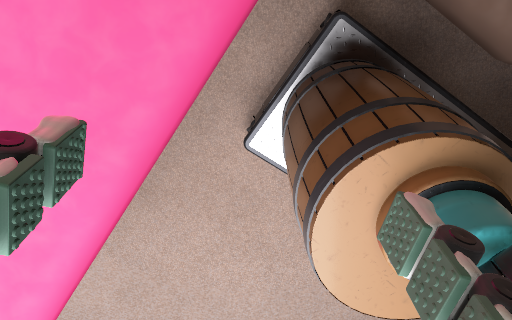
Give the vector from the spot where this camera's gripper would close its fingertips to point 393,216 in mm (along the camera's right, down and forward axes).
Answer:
(57, 13, 2)

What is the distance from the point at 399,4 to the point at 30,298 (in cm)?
118.7

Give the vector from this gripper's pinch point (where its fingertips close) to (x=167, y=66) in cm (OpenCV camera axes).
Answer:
(-10.6, -12.6, 34.9)

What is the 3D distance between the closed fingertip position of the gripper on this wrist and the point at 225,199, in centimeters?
132.2

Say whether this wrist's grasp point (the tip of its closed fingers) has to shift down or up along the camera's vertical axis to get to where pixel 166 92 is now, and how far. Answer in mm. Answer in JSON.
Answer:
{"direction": "up", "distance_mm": 97}

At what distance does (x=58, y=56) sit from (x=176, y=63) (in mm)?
144

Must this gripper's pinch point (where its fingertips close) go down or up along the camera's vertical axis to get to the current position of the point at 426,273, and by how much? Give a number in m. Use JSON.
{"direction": "down", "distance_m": 0.027}

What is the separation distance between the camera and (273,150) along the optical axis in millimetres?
1206

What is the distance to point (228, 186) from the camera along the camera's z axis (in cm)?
143.8

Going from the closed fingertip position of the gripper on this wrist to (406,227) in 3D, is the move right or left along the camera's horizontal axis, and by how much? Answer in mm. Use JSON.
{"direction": "right", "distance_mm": 58}

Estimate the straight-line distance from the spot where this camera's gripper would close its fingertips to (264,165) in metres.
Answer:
1.256

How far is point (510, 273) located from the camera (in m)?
0.420

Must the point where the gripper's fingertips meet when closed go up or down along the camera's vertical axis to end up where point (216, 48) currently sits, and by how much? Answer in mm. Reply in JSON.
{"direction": "up", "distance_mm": 153}

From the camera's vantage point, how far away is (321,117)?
0.784m

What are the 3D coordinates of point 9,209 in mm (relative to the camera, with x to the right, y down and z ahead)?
(-61, 12, 98)

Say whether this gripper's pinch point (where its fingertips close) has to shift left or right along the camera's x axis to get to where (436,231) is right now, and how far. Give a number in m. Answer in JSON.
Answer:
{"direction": "right", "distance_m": 0.065}

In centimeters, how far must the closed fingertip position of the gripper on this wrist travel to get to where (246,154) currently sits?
123.7

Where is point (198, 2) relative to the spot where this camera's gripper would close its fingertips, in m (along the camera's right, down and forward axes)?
(-0.063, -0.194, 0.317)

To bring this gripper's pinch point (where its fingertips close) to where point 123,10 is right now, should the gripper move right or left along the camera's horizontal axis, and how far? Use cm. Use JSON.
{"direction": "left", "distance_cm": 15.1}

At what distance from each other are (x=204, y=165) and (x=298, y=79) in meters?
0.482
